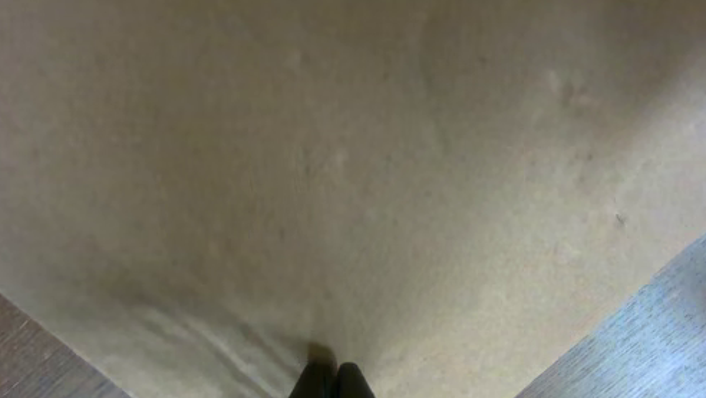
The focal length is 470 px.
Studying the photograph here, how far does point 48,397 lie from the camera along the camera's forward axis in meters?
0.18

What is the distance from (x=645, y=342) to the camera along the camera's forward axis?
0.802 feet

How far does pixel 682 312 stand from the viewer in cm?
24.7

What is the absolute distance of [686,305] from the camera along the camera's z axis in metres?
0.25

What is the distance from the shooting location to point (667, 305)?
244 millimetres

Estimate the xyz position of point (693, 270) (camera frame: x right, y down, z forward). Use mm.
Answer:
(178, 38, 243)

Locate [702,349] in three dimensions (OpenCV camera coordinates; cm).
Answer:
(19.3, 8.3, 25.5)

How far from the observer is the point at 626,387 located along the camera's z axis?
247 mm

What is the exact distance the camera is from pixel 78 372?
18.0cm

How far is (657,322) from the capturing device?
0.801ft

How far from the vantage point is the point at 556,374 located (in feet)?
0.77
